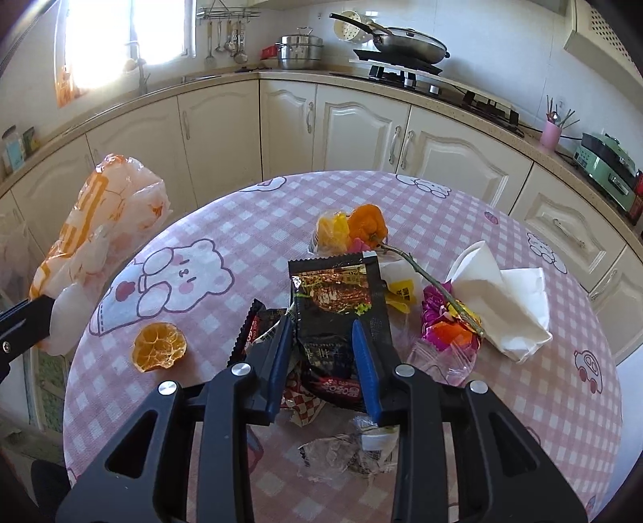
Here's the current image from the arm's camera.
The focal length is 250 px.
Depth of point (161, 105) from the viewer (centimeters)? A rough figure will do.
72
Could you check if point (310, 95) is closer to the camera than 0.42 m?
no
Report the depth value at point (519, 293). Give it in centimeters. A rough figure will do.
14
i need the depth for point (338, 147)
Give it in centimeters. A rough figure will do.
92
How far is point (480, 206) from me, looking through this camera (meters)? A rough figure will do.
0.29
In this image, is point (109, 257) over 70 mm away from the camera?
yes
